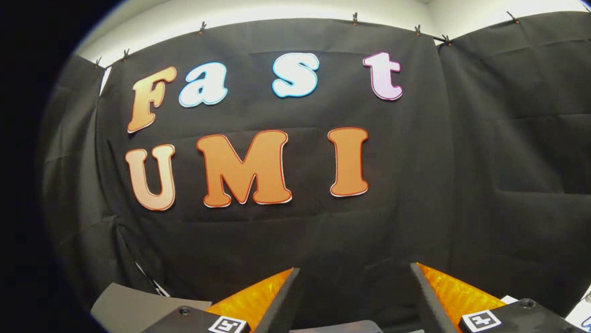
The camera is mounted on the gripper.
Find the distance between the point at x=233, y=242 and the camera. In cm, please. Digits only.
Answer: 86.0
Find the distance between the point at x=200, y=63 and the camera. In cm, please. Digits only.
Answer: 88.0
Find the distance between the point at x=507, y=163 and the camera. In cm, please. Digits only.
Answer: 59.4
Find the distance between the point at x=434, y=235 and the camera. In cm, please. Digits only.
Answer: 81.4
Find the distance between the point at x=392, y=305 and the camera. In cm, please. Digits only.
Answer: 82.2
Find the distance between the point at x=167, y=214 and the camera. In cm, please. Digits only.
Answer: 87.2
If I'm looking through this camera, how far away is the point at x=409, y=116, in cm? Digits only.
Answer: 87.8
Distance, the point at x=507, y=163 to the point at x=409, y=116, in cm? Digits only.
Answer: 51.3
